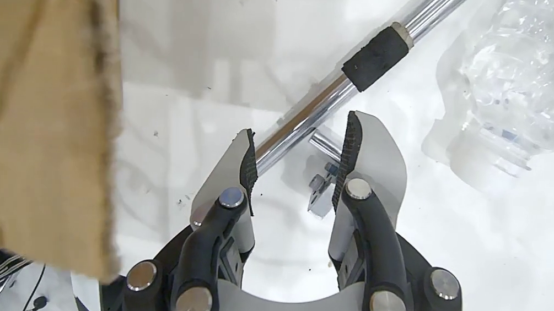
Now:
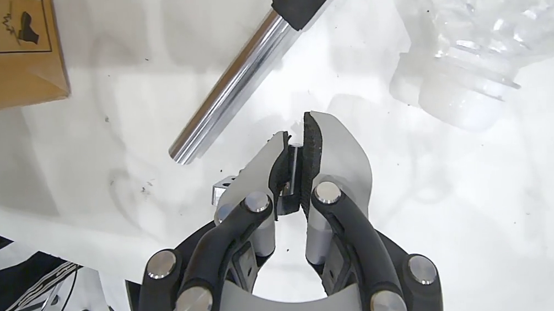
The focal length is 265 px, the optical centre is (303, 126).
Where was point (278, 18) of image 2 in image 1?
[347, 81]
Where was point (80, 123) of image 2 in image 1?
[125, 133]
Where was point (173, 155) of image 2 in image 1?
moved
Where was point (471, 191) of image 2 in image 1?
[473, 235]
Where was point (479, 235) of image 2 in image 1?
[474, 270]
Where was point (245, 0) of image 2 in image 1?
[313, 55]
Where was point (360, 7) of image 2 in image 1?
[411, 79]
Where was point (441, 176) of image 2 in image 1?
[452, 221]
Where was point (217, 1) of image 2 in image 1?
[287, 51]
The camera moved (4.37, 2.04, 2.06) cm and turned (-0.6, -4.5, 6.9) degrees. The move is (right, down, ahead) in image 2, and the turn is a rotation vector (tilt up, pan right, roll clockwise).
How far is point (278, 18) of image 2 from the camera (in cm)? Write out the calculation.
In image 1: (347, 81)
Lens distortion: small
With the camera's turn undone = (347, 81) rotated by (0.6, 4.5, -6.9) degrees = (363, 71)
Parallax in x = 363 − 278 = 85 px
Pixels from centre = 363 − 303 = 60 px
Depth = (focal length × move right − pixels from centre × move ahead) ÷ parallax = (265 × 4.37 − 60 × 2.06) ÷ 85 = (1158.05 − 123.6) ÷ 85 = 1034.45 ÷ 85 = 12.2 cm
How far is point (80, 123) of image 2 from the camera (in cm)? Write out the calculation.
In image 1: (125, 133)
Lens distortion: small
With the camera's turn undone = (125, 133) rotated by (0.6, 4.5, -6.9) degrees = (156, 149)
Parallax in x = 156 − 80 = 76 px
Pixels from centre = 156 − 303 = -147 px
Depth = (focal length × move right − pixels from centre × move ahead) ÷ parallax = (265 × 4.37 − (-147) × 2.06) ÷ 76 = (1158.05 − (-302.82)) ÷ 76 = 1460.87 ÷ 76 = 19.2 cm
